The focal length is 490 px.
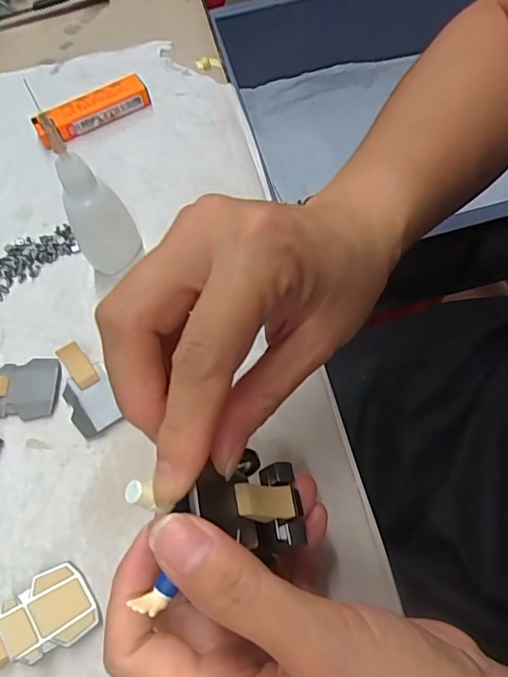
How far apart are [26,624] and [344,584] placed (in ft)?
0.450

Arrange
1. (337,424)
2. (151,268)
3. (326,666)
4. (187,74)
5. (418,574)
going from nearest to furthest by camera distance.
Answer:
(326,666)
(151,268)
(337,424)
(418,574)
(187,74)

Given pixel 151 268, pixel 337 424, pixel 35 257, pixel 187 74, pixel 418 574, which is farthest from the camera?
pixel 187 74

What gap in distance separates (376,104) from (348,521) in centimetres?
70.6

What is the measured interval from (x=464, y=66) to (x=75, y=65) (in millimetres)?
281

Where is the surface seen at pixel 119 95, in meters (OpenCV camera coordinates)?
(-0.088, -0.158, 0.373)

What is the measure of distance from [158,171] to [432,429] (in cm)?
25.1

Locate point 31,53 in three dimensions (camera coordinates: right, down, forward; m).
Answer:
(-0.166, -0.209, 0.431)

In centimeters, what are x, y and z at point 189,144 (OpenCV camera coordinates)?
(-4.0, -12.5, 36.0)

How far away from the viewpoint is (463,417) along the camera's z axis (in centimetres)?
32.5

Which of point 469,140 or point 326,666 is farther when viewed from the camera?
point 469,140

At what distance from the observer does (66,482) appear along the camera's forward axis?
242 mm

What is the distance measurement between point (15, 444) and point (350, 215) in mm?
198

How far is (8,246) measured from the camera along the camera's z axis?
0.324 metres

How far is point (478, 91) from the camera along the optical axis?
0.256 metres

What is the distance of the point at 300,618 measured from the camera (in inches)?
4.45

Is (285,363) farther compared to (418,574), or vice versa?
(418,574)

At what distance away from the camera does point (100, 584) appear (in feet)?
0.696

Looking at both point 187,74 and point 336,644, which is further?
point 187,74

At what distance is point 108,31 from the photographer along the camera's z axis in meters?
0.433

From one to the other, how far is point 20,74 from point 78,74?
4.4cm

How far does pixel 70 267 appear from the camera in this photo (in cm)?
31.3

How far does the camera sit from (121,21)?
43.7 cm
